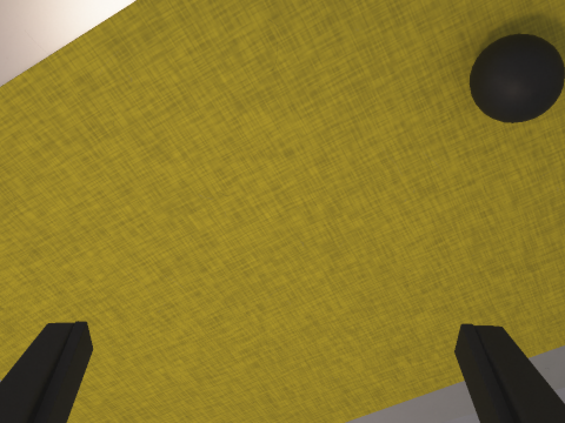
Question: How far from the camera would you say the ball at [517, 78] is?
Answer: 261 mm

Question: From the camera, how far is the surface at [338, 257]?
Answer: 360 mm

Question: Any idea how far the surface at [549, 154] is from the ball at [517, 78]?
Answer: 84 mm

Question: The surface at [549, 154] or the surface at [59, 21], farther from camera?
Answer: the surface at [549, 154]

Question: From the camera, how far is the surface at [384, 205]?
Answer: 341 mm

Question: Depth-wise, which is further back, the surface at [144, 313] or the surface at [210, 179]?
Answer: the surface at [144, 313]

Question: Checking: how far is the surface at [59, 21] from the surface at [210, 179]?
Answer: 114 mm

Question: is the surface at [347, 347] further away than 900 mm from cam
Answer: no

